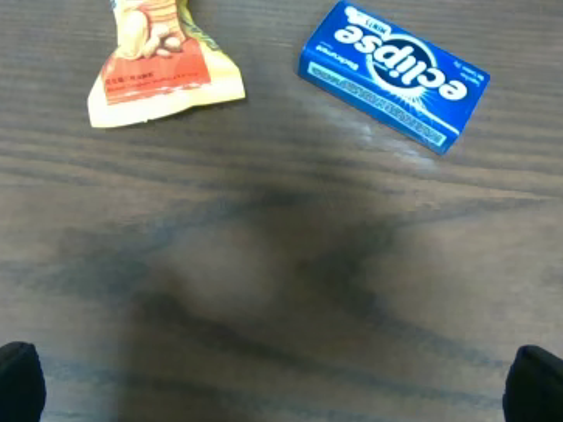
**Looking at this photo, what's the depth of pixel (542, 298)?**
207 mm.

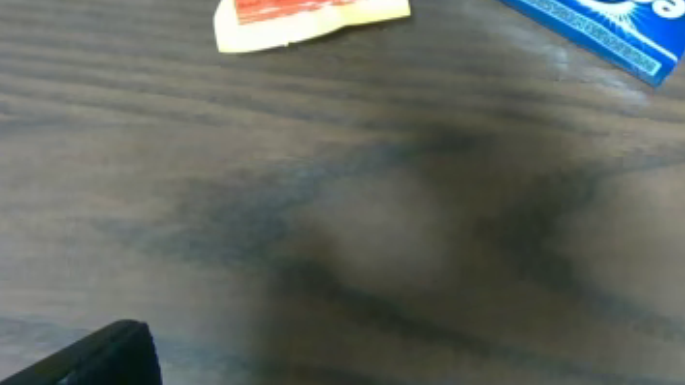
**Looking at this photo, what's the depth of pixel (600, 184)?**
201 mm.

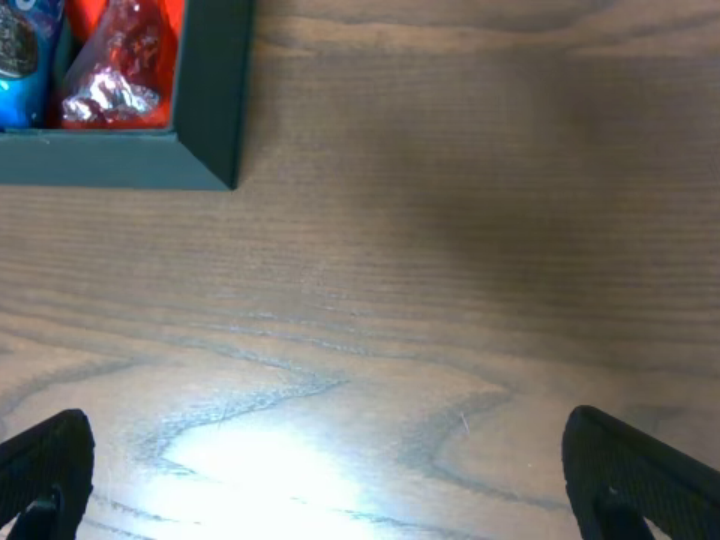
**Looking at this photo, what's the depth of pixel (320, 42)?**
277 mm.

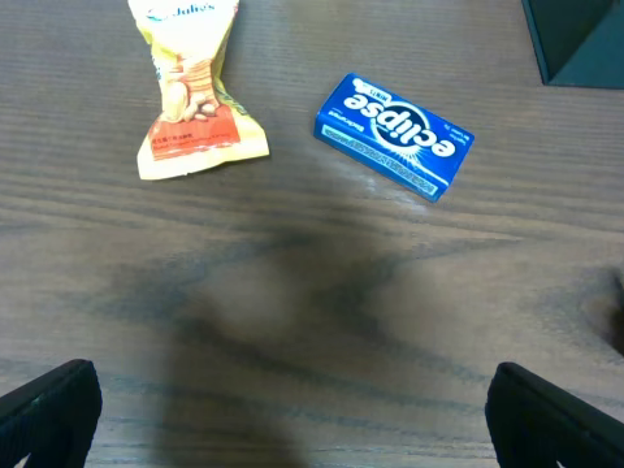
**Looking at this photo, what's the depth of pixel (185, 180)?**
222 mm.

